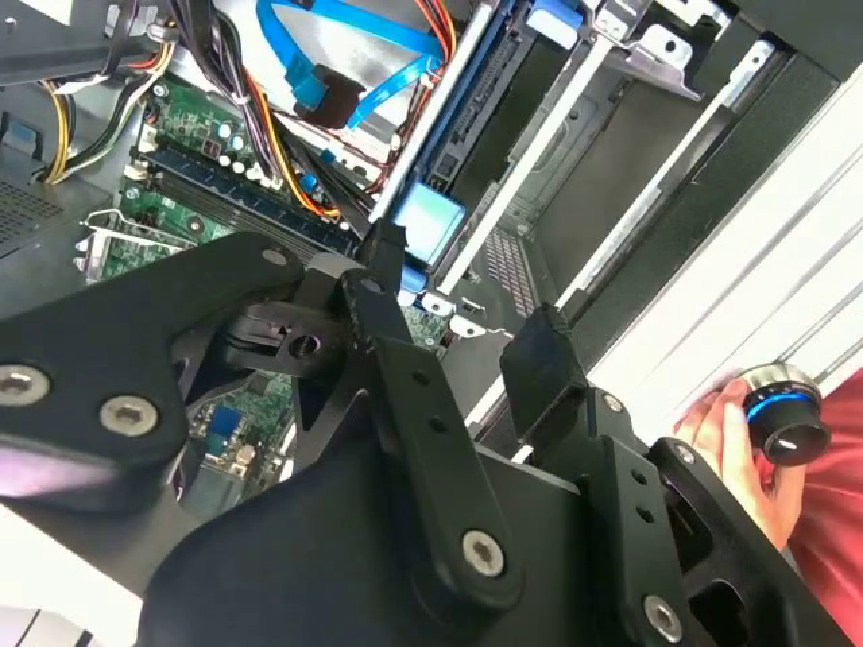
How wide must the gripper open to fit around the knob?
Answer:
Best guess: 52 mm.
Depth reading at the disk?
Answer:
204 mm from the camera.
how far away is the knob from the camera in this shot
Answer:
It's 387 mm away.
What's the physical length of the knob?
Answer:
Somewhere around 78 mm.
